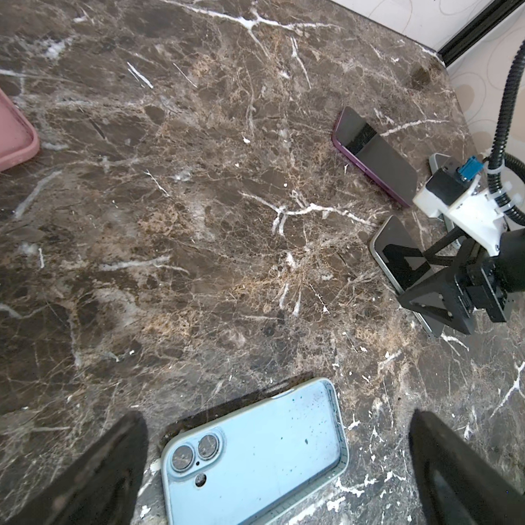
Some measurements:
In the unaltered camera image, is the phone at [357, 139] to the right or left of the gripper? right
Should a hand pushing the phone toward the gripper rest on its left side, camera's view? no
